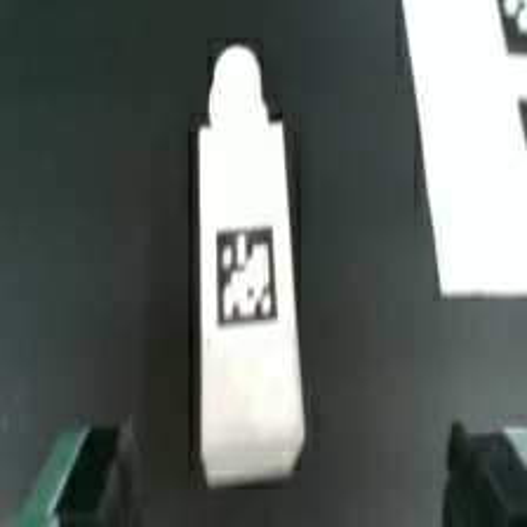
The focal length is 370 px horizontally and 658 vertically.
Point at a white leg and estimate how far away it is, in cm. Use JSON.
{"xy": [250, 271], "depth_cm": 12.5}
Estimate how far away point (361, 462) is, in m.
0.14
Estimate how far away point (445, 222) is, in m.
0.17
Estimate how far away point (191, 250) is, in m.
0.16
